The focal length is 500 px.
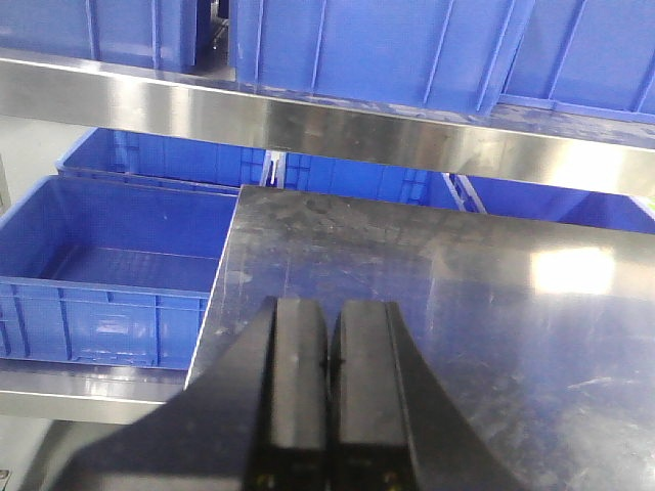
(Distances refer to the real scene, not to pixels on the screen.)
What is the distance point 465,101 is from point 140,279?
72.5 cm

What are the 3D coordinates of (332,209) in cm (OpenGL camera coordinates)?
(1.7, 1.3, -55.8)

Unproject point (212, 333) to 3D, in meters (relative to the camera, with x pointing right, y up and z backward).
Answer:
(-0.078, -0.084, -0.380)

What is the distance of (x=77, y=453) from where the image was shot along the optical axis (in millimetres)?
61

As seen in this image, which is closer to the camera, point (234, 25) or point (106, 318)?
point (234, 25)

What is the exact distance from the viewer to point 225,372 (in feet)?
0.282

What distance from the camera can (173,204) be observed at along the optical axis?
41.19 inches

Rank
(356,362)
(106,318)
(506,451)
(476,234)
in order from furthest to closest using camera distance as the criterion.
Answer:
1. (106,318)
2. (476,234)
3. (506,451)
4. (356,362)

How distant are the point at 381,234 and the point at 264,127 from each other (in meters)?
0.169

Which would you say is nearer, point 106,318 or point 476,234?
point 476,234

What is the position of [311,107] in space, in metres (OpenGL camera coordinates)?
(-0.005, 0.119, -0.535)

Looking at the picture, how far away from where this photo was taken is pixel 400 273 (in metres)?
0.478

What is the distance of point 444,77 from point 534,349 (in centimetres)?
31.8

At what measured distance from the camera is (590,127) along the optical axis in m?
0.628

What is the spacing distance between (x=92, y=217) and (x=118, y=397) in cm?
42.0

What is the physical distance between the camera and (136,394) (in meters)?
0.798

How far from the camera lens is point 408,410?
80 mm

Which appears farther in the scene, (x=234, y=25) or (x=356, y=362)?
(x=234, y=25)

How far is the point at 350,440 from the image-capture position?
7.6cm

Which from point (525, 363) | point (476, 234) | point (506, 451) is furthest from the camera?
point (476, 234)

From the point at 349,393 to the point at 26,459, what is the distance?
119.6 cm

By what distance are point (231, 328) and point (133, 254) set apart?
30.52 inches

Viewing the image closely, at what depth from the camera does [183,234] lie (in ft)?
3.556
